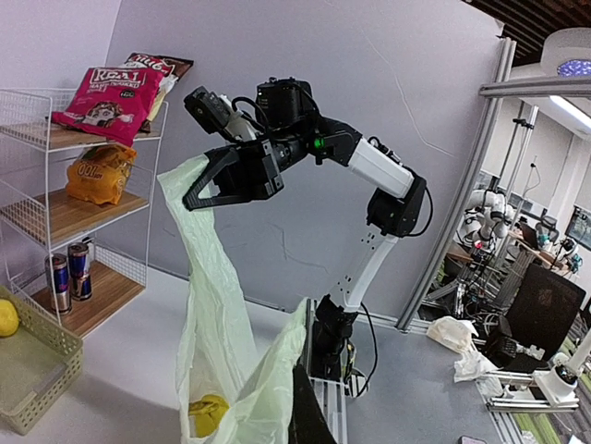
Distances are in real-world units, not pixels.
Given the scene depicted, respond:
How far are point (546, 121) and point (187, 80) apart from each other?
16.863 ft

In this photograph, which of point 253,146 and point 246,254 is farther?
point 246,254

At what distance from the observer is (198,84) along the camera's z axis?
0.732m

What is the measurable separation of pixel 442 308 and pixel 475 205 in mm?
1062

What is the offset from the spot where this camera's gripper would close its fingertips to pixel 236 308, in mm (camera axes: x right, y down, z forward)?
(-57, 52, 256)

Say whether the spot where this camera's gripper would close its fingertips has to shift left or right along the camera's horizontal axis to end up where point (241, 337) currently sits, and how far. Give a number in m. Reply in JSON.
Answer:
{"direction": "left", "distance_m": 0.053}

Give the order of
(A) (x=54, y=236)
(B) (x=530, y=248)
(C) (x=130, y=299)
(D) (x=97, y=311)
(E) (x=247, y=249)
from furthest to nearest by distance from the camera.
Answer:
1. (B) (x=530, y=248)
2. (E) (x=247, y=249)
3. (C) (x=130, y=299)
4. (D) (x=97, y=311)
5. (A) (x=54, y=236)

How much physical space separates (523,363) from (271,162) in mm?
1875

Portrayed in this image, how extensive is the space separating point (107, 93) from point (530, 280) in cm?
212.6

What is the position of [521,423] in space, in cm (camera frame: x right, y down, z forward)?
(62.0, 54.5, 54.6)

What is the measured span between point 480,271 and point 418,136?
7.934 ft

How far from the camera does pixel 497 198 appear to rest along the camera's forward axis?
69.84 inches

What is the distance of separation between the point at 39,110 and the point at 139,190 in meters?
0.371

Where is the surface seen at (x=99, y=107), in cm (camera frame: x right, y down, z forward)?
(-37.3, -21.6, 52.3)

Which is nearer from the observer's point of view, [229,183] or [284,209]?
[229,183]

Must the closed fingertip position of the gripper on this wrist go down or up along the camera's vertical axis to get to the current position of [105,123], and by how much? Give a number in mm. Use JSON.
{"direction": "up", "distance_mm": 221}

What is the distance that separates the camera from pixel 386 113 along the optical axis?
71.8 cm

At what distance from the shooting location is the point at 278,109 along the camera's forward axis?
1.276 feet

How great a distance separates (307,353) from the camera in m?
0.703

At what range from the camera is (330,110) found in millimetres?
730

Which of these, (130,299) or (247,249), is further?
(247,249)

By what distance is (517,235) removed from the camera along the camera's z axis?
8.133 feet

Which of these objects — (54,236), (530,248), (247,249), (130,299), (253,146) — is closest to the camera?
(253,146)

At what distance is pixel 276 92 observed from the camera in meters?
0.379

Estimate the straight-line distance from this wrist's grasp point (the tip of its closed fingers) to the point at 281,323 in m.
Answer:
0.749

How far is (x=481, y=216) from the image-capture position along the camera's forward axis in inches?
81.77

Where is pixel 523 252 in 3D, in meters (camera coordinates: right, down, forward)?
(2.223, 0.330, 2.379)
